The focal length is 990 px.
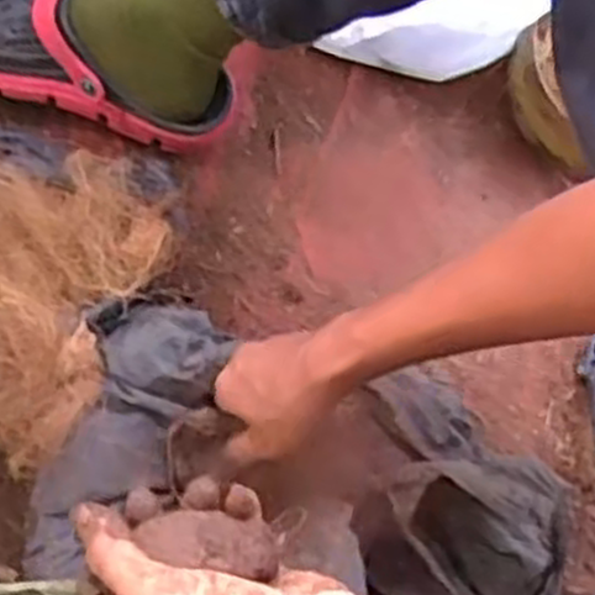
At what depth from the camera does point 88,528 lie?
45.1 cm

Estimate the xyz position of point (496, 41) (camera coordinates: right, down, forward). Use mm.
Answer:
(152, -197, 757)

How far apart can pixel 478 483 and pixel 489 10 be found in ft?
1.091

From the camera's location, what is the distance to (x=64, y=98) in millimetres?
739

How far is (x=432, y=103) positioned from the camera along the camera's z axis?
0.796m

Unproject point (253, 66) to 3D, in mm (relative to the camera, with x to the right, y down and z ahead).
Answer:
(-35, -187, 785)

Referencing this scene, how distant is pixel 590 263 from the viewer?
44.3cm

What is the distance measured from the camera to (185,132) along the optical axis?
0.743 metres

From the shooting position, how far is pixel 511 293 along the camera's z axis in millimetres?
472

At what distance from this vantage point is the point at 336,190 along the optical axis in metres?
0.747

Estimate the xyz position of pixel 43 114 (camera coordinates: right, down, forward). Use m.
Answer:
(-0.206, -0.149, 0.776)

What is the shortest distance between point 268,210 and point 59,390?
0.235 m

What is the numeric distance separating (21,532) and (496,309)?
0.415 meters

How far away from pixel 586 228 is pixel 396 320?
0.120m

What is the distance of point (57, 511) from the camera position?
659mm

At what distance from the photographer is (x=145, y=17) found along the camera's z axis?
67.8 cm

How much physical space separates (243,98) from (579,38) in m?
0.343
